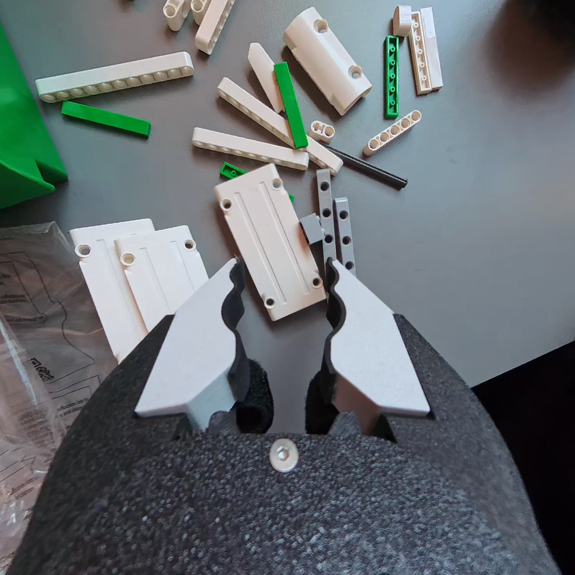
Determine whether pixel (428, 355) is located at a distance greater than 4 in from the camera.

no

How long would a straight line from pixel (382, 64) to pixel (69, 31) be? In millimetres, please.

approximately 188 mm

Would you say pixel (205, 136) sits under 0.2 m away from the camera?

yes

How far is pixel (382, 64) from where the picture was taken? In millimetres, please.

approximately 155 mm

